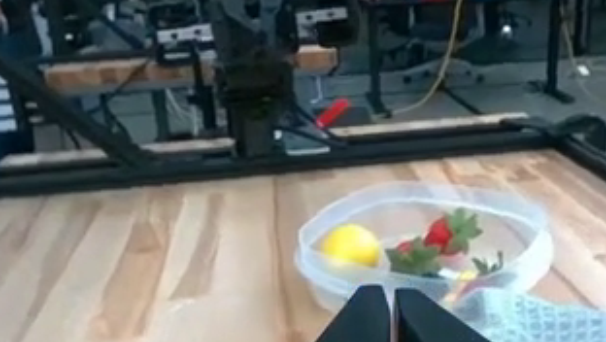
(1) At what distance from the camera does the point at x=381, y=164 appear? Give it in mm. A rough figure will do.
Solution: About 756 millimetres.
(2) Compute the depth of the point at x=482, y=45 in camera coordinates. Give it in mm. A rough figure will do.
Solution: Somewhere near 4560 millimetres.
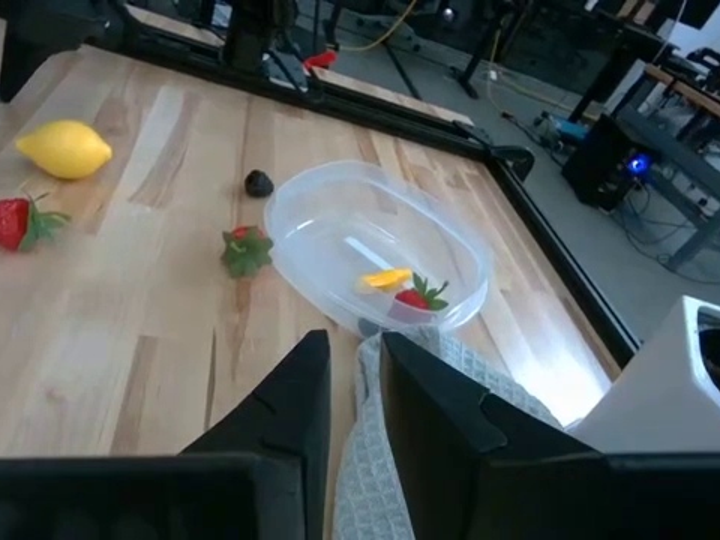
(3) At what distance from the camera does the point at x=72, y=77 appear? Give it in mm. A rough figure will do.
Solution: About 463 millimetres.
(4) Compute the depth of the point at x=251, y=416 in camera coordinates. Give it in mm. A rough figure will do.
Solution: Somewhere near 66 millimetres.
